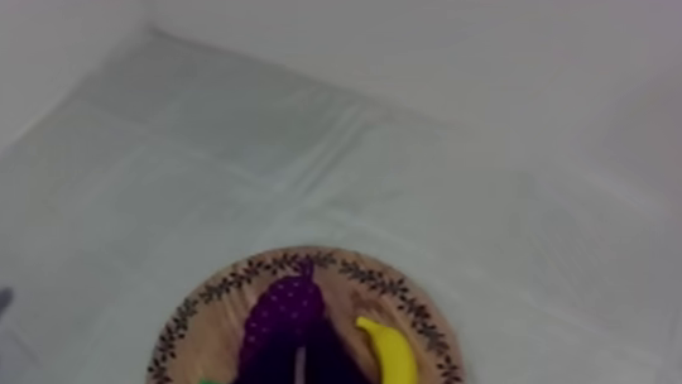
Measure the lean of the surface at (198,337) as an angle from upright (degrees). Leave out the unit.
88
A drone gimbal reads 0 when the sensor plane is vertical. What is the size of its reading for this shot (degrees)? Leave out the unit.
50
